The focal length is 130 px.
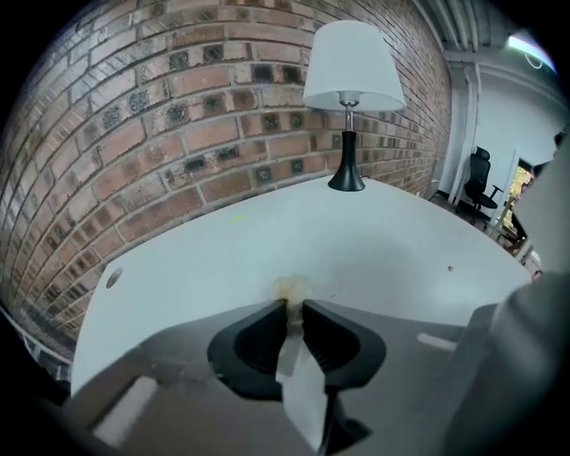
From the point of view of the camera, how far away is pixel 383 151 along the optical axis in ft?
1.618

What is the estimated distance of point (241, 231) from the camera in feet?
0.744

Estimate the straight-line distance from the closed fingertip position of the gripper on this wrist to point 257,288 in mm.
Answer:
52

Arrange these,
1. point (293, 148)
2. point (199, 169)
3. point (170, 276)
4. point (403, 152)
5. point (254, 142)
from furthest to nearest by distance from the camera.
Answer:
point (403, 152) > point (293, 148) > point (254, 142) > point (199, 169) > point (170, 276)

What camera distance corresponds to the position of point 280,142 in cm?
29.9

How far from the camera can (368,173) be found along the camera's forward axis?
0.513m

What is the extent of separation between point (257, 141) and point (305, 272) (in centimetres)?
30.0

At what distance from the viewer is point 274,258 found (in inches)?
6.72

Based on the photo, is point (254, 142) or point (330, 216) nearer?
point (330, 216)

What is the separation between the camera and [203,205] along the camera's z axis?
0.289 meters

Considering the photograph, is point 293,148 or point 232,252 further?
point 293,148

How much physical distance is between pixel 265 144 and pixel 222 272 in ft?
0.961

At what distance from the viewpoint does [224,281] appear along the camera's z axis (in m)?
0.149

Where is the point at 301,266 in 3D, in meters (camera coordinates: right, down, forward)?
(0.015, 0.041, 0.156)

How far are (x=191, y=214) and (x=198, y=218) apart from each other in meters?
0.022

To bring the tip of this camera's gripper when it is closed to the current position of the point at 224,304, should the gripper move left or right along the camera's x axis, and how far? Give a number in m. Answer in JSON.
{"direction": "left", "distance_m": 0.076}

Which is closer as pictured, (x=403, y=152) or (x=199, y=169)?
(x=199, y=169)

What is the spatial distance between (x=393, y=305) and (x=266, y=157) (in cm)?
36.1

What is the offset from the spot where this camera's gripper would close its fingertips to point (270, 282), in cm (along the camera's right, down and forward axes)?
(-2.9, 0.2, 3.4)

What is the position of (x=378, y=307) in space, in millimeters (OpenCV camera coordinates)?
(85, 72, 105)

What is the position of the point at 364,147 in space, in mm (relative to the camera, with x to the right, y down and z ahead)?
(293, -331, 431)

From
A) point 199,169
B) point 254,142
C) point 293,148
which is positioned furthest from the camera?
point 293,148

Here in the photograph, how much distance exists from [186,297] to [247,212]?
0.193 meters

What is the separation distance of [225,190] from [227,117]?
0.537ft

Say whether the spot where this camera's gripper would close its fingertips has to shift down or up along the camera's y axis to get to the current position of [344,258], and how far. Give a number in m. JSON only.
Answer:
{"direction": "up", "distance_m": 0.021}

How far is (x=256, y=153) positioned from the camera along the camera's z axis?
0.945 feet

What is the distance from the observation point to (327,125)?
0.324 metres
